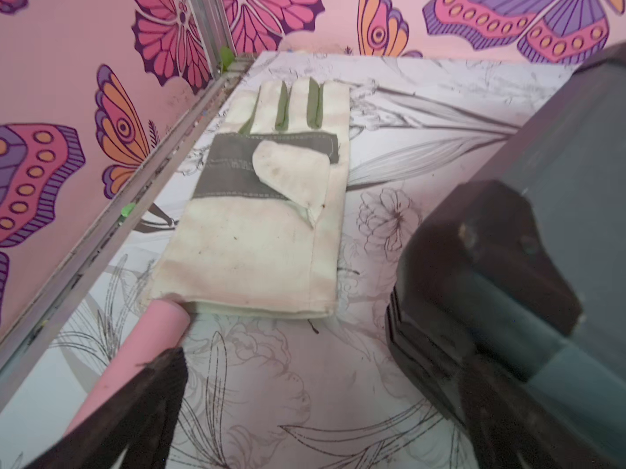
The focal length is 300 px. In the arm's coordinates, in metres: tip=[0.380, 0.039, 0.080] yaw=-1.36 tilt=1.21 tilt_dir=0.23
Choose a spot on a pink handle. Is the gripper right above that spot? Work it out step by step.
Pink handle: pixel (134, 351)
Where the gripper would land: (334, 412)
Offset right in the image ≈ -0.106 m
Offset up in the image ≈ 0.025 m
Image right, in the arm's axes = (cos(yaw), sin(yaw)) = (cos(-1.36), sin(-1.36)) = (0.209, -0.978)
Image up, in the arm's axes = (-sin(yaw), cos(yaw)) = (0.978, 0.209)
Move = offset right × image right + offset up × image up = -0.106 × (0.209, -0.978) + 0.025 × (0.978, 0.209) = (0.002, 0.109) m
Goal = tip + move = (0.380, 0.039) + (0.002, 0.109) = (0.382, 0.148) m
Distance to move = √(0.002² + 0.109²) = 0.109 m
Lined up (within 0.02 m)? 0.109 ≥ 0.02, so no
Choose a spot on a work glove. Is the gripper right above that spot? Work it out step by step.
Work glove: pixel (263, 209)
Where the gripper would land: (334, 412)
Offset right in the image ≈ -0.050 m
Offset up in the image ≈ 0.120 m
Image right, in the arm's axes = (cos(yaw), sin(yaw)) = (cos(-1.36), sin(-1.36)) = (0.209, -0.978)
Image up, in the arm's axes = (-sin(yaw), cos(yaw)) = (0.978, 0.209)
Move = offset right × image right + offset up × image up = -0.050 × (0.209, -0.978) + 0.120 × (0.978, 0.209) = (0.107, 0.074) m
Goal = tip + move = (0.380, 0.039) + (0.107, 0.074) = (0.487, 0.113) m
Distance to move = √(0.107² + 0.074²) = 0.130 m
Lined up (within 0.02 m)? 0.130 ≥ 0.02, so no
